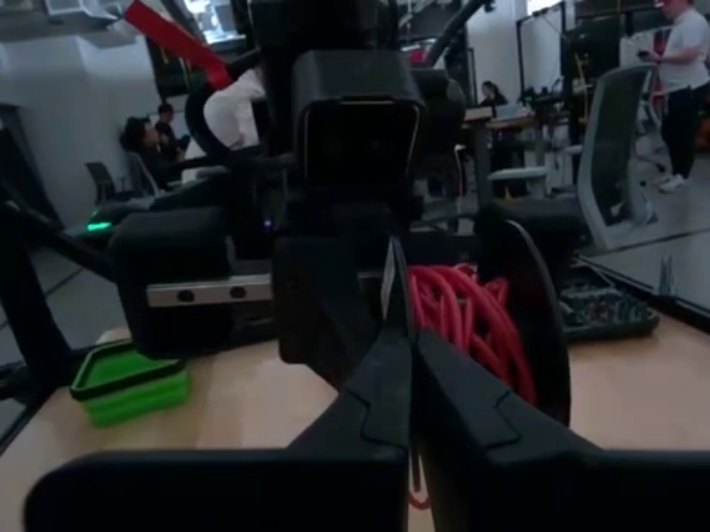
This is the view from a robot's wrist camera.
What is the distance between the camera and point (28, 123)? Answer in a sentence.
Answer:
The depth of point (28, 123) is 187.9 inches.
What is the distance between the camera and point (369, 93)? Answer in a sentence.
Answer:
The depth of point (369, 93) is 6.8 inches.
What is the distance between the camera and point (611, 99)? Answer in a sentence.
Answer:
The depth of point (611, 99) is 69.6 inches.
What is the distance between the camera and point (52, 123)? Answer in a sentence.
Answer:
The depth of point (52, 123) is 190.2 inches.
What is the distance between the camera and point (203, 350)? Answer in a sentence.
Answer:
The depth of point (203, 350) is 8.2 inches.
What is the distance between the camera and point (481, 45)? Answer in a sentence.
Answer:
The depth of point (481, 45) is 193.5 inches.
